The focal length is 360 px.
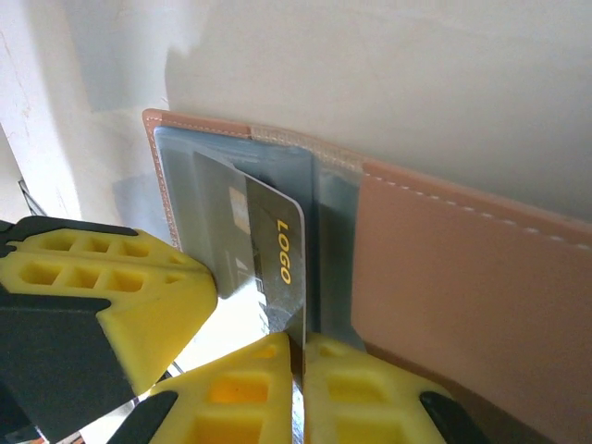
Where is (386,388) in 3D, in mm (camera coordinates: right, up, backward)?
(17, -31, -67)

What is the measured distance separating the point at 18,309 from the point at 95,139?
144mm

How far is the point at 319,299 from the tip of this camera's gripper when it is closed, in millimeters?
15

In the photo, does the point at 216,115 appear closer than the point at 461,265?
No

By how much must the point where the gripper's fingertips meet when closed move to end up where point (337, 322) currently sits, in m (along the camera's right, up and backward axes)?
(0.010, 0.006, -0.006)

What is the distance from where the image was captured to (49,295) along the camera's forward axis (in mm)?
100

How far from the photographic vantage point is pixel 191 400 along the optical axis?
0.06 metres

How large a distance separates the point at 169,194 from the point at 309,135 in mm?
72

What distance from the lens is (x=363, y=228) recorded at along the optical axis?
7.7 cm

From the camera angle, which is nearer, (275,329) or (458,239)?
(458,239)

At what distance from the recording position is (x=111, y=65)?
15.6 cm

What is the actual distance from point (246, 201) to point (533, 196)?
0.211 feet

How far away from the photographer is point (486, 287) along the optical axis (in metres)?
0.06

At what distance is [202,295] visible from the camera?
0.12 metres

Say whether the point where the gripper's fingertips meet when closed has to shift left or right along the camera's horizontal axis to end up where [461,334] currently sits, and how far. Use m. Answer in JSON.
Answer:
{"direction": "right", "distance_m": 0.030}

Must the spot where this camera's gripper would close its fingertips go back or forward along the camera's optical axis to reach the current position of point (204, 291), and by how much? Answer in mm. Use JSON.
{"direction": "forward", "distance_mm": 32}

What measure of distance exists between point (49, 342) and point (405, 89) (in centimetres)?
10.9

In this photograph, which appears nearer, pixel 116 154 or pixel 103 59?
pixel 103 59

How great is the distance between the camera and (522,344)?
2.40 inches

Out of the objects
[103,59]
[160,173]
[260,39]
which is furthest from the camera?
[103,59]

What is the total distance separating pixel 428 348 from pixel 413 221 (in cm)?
2.8

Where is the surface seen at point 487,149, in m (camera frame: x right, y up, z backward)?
(0.032, 0.012, -0.060)

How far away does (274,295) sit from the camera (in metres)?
0.10

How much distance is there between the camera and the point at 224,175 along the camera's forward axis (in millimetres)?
103

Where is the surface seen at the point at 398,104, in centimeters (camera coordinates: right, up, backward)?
(2.0, 2.2, -6.9)

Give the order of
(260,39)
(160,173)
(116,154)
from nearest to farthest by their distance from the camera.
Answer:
(260,39) < (160,173) < (116,154)
